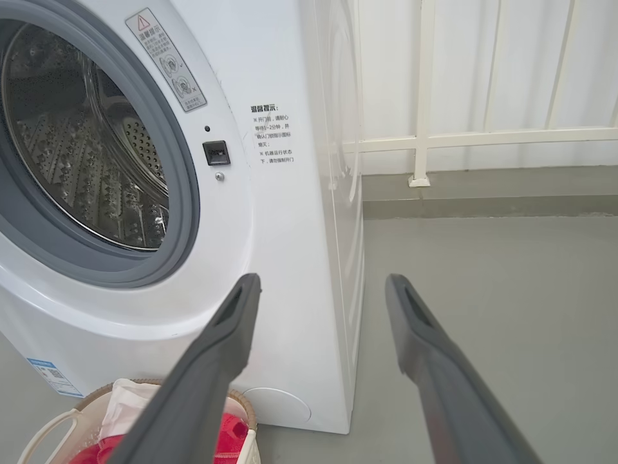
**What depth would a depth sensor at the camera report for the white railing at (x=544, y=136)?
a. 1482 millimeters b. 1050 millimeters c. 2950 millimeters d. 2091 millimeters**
b. 1050 millimeters

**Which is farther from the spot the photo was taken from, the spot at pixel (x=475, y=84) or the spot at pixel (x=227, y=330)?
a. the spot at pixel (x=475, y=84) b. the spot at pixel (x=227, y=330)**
a. the spot at pixel (x=475, y=84)

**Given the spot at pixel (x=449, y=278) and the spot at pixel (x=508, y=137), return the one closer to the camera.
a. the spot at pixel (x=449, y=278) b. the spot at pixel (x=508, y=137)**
a. the spot at pixel (x=449, y=278)

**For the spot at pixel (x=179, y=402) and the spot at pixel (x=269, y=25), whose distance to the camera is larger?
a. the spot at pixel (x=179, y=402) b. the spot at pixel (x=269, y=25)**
b. the spot at pixel (x=269, y=25)

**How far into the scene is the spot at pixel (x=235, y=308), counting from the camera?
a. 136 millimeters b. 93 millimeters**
b. 93 millimeters

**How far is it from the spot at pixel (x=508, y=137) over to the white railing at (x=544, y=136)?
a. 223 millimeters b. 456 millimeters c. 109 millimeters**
c. 109 millimeters

